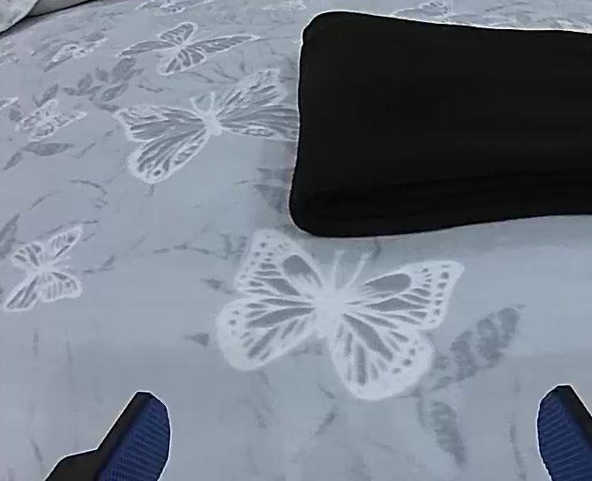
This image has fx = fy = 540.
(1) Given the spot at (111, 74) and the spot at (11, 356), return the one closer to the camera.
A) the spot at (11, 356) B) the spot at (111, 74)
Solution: A
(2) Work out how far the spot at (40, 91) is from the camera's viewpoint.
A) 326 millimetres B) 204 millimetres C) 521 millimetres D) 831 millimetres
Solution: C
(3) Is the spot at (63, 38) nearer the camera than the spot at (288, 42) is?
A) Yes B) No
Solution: B
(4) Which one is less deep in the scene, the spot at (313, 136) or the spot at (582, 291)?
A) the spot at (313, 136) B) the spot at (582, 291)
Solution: B
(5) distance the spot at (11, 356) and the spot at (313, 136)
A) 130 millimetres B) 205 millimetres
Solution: B
